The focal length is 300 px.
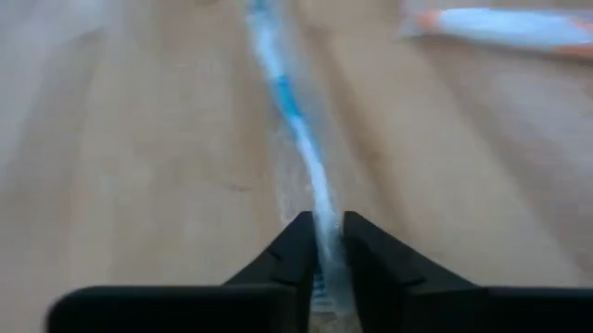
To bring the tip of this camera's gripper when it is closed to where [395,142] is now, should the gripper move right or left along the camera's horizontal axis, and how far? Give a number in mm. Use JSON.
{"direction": "right", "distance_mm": 28}

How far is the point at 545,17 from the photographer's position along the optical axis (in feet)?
0.411

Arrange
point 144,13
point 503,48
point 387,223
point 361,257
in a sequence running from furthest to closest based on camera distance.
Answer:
point 144,13 > point 503,48 > point 387,223 > point 361,257

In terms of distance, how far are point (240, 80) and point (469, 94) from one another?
0.351 feet

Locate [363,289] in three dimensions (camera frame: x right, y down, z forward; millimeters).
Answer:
(18, 33, 82)

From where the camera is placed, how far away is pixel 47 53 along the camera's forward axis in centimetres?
21.0

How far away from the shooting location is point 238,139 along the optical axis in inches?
5.38

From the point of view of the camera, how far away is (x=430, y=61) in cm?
13.6

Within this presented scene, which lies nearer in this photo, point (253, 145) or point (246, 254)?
point (246, 254)

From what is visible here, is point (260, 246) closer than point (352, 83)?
Yes

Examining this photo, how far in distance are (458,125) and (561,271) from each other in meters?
0.058

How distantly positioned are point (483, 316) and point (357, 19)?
0.157m

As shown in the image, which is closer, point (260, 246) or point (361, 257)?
point (361, 257)

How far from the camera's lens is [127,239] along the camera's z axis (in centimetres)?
12.5

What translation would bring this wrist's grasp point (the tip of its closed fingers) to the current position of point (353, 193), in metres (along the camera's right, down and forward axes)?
(0.011, -0.010, 0.004)

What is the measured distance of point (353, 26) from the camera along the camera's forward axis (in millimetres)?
157

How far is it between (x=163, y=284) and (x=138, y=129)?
0.273 feet

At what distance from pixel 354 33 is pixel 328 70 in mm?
27

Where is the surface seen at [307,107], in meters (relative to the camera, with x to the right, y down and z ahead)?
(0.004, -0.028, 0.138)

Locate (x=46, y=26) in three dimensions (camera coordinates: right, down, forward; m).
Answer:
(-0.194, -0.110, 0.228)

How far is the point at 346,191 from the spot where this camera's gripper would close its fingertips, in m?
0.014

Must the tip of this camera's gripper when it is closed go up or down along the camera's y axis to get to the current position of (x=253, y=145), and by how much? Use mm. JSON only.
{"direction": "up", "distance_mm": 29}

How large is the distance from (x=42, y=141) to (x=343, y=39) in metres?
0.175

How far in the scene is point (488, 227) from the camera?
9.8 cm

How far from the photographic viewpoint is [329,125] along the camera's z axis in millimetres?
129

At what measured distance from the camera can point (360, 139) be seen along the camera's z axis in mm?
124

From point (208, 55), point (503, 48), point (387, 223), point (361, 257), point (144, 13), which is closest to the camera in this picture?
point (361, 257)
